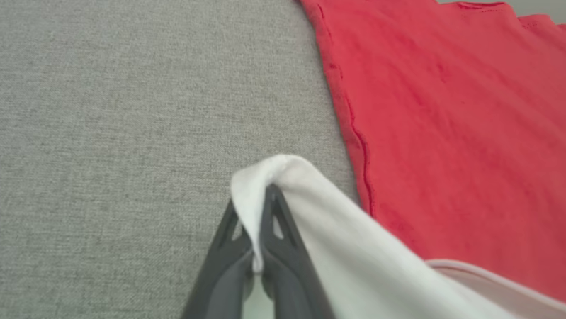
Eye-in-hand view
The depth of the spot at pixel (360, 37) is 24.9 centimeters.
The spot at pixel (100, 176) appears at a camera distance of 14.3 centimeters.
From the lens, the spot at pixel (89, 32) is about 20.0 centimeters away.
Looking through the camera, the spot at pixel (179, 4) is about 24.1 centimeters away.
